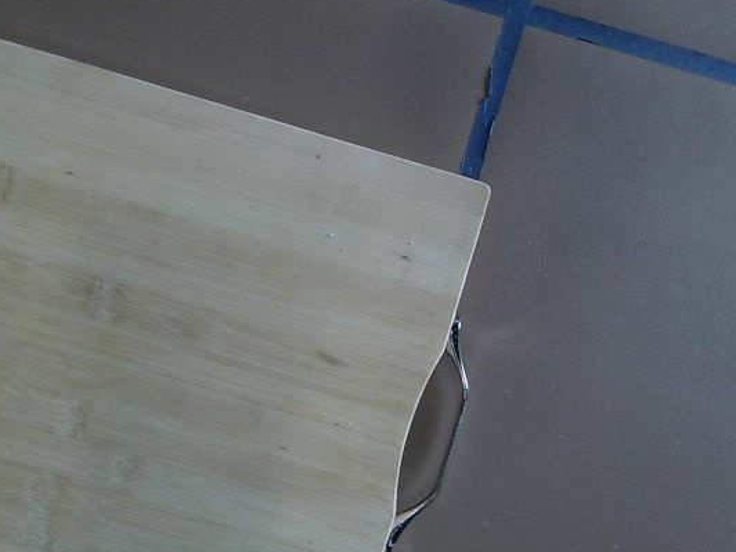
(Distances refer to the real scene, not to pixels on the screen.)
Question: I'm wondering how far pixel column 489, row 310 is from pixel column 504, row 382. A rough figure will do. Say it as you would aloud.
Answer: Thirty-six millimetres

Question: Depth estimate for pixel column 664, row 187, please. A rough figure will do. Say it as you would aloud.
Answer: Three hundred nine millimetres

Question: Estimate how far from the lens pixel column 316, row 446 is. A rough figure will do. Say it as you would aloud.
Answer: Three hundred five millimetres

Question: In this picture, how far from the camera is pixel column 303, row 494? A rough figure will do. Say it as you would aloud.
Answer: Three hundred seven millimetres

